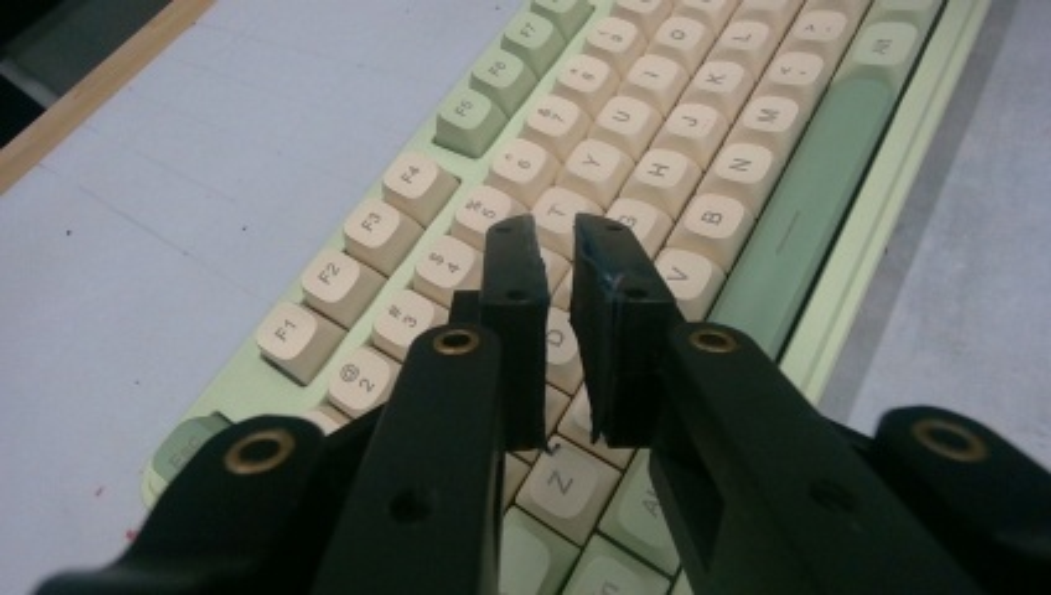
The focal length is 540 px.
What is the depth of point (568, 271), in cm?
14.0
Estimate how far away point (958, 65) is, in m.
0.154
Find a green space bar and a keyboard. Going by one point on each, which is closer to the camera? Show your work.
Green space bar: pixel (782, 256), depth ≈ 12.9 cm
Keyboard: pixel (712, 120), depth ≈ 15.2 cm
Compare the depths: 12.9 < 15.2
Answer: green space bar
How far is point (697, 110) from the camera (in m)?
0.155
